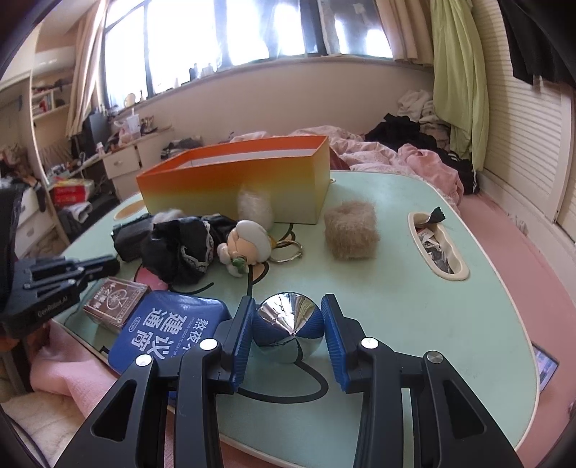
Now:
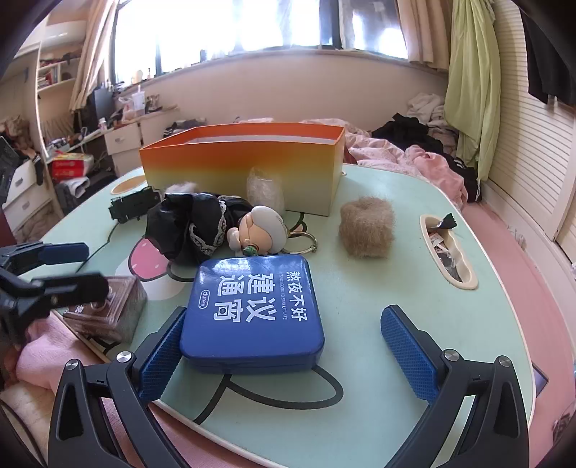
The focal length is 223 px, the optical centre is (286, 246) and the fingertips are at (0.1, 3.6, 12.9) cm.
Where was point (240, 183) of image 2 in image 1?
[231, 201]
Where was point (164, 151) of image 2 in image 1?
[159, 176]
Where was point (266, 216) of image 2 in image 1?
[250, 229]
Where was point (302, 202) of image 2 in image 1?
[290, 213]
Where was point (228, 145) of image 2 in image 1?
[216, 167]
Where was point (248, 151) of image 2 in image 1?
[236, 170]
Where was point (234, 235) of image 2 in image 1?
[223, 250]
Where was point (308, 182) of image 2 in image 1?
[293, 194]
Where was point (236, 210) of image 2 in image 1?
[220, 227]
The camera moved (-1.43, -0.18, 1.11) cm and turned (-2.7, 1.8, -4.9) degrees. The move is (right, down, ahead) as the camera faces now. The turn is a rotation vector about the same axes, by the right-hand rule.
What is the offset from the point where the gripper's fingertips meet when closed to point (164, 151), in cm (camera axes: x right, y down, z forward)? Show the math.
Same point in image 1: (159, 176)
Lens distortion: too large to triangulate
Estimated depth ≈ 20.9 cm
Right of the camera ≈ -13.8 cm
Down from the camera ≈ -10.9 cm
From the fingertips = (right, down, depth) − fingertips = (-13.8, -10.9, 20.9) − (0.1, 3.6, 12.9) = (-13.9, -14.5, 8.0) cm
Between the fingers? no
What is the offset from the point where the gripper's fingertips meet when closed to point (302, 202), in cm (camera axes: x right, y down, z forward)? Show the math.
Same point in image 1: (290, 213)
Lens distortion: small
Corrected for the turn = (290, 213) rotated by (2.7, -1.8, 4.9) degrees = (286, 202)
Parallax in x = 286 − 302 = -16 px
Pixels from centre = 286 − 286 = 0 px
Depth = (focal length × move right − pixels from centre × move ahead) ÷ parallax = (223 × (-1.43) − 0 × 1.11) ÷ (-16) = (-318.89 − 0) ÷ (-16) = -318.89 ÷ (-16) = 19.9 cm
Right of the camera = (x − centre x) × depth ÷ focal length = (302 − 286) × 19.9 ÷ 223 = 1.4 cm
Down from the camera = (y − centre y) × depth ÷ focal length = (202 − 246) × 19.9 ÷ 223 = -3.9 cm
From the fingertips = (right, down, depth) − fingertips = (1.4, -3.9, 19.9) − (0.1, 3.6, 12.9) = (1.3, -7.5, 7.0) cm
Between the fingers? no
